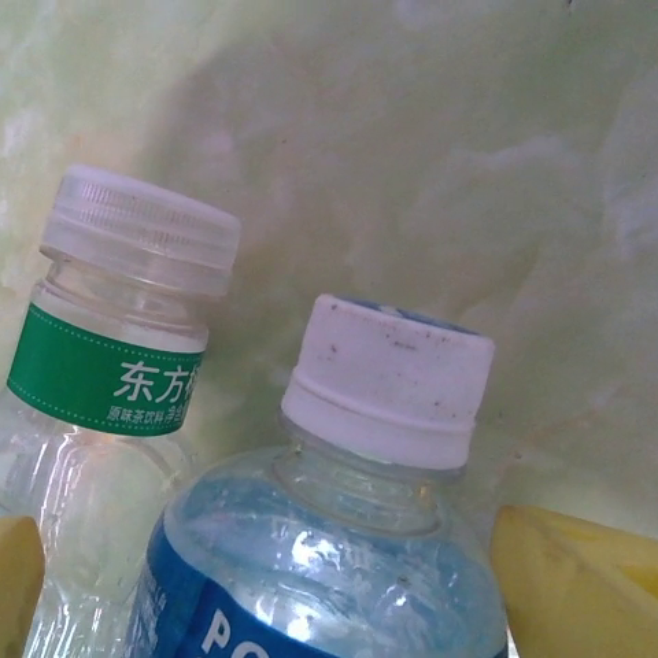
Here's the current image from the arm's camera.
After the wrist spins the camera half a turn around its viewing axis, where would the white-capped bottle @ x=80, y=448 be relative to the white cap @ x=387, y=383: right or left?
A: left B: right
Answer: B: right
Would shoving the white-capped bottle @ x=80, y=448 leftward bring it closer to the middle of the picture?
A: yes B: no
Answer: B: no
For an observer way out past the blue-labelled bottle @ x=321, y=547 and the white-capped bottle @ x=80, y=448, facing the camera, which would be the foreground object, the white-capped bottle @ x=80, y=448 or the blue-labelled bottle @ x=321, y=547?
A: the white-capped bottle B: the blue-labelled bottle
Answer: A: the white-capped bottle
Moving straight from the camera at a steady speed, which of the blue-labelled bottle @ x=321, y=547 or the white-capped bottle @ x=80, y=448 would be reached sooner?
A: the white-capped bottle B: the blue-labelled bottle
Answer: B: the blue-labelled bottle
